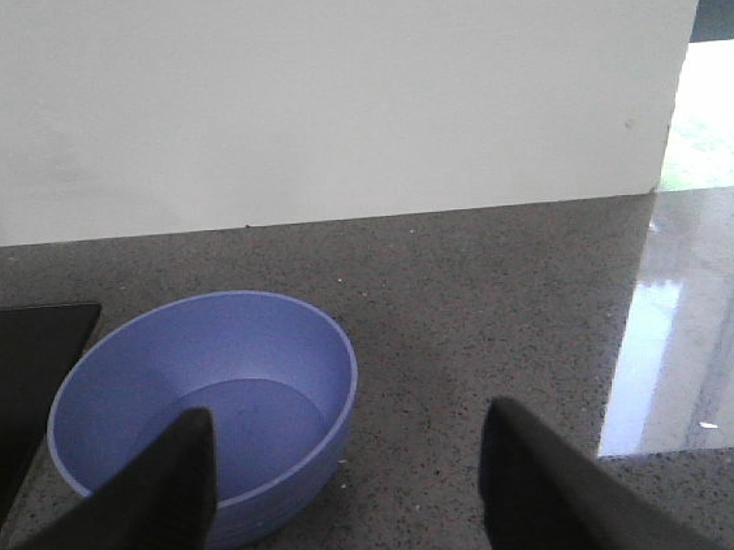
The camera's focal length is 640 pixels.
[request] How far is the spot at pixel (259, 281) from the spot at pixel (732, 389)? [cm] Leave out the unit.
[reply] 33.1
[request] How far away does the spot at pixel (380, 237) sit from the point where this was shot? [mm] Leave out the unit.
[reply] 546
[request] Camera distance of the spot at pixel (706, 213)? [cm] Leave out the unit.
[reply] 54.3
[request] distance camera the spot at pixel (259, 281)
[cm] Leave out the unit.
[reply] 50.5
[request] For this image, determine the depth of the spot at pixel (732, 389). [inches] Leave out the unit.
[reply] 15.2
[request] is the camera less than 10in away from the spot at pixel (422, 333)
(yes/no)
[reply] no
